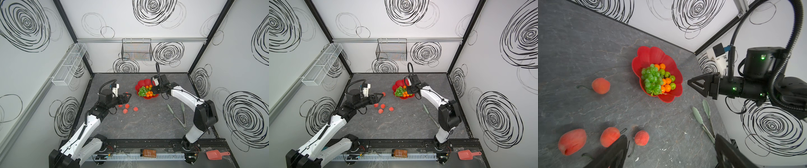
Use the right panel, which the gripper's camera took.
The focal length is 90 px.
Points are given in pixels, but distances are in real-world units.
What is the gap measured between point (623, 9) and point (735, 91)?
55.5cm

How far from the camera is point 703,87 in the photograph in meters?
0.348

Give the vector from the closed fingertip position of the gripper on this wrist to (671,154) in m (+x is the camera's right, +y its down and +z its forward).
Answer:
(0.002, 0.184, 0.248)

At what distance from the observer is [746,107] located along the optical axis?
0.640 meters

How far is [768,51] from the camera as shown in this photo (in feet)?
0.648

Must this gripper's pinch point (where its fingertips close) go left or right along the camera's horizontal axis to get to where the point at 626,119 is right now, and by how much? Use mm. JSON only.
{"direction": "left", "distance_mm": 139}

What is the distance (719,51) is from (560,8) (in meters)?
0.509

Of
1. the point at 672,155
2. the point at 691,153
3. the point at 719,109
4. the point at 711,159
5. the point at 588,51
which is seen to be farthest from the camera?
the point at 719,109

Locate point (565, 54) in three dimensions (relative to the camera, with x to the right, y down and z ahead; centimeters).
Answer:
(-29.4, -8.1, 26.2)

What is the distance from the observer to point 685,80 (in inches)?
23.06

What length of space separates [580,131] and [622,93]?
136mm

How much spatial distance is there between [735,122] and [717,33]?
65.6 centimetres

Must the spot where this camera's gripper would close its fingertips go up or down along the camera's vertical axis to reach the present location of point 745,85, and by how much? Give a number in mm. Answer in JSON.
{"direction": "up", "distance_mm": 51}

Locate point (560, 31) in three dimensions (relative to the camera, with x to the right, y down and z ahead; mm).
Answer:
(-324, -146, 274)

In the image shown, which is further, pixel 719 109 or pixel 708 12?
pixel 719 109

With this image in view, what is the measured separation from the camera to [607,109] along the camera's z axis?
0.897ft

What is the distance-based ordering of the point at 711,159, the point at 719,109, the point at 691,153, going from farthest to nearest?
1. the point at 719,109
2. the point at 711,159
3. the point at 691,153

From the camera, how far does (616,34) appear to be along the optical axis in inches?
15.55

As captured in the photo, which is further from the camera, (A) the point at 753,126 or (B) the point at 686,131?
(A) the point at 753,126

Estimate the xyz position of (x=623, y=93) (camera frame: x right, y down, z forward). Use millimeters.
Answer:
(-164, 26, 319)

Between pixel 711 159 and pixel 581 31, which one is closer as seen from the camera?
pixel 581 31

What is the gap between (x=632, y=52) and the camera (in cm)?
41.3

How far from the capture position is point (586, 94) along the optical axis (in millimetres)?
256

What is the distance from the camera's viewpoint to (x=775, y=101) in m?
0.211

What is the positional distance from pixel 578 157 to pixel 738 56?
89.8 centimetres

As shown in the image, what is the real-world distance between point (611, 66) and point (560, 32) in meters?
0.150

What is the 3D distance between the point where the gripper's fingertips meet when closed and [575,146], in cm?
22.0
